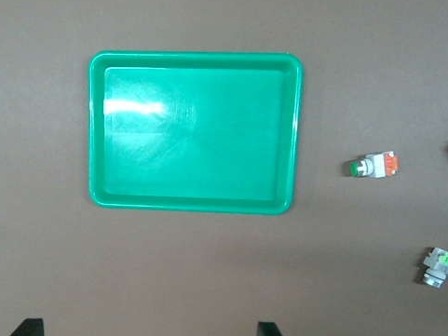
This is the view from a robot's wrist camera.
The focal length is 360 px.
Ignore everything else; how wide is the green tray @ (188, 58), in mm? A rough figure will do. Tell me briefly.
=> The real width of the green tray @ (188, 58) is roughly 337 mm.
